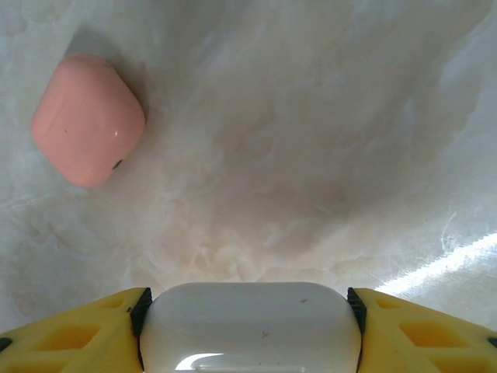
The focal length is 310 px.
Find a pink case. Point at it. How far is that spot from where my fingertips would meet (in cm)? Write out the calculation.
Where the fingertips would meet: at (250, 305), depth ~ 9.3 cm
Pink case: at (88, 118), depth ~ 12.4 cm
Forward = object depth - fingertip depth = 12.4 - 9.3 = 3.1 cm
Right of the fingertips ~ -6.6 cm
Down from the fingertips ~ -6.5 cm
Total distance = sqrt(forward**2 + right**2 + down**2) = sqrt(3.1**2 + (-6.6)**2 + (-6.5)**2) = 9.8 cm
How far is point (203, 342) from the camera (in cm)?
7.4
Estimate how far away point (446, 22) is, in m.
0.085
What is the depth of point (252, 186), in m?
0.130
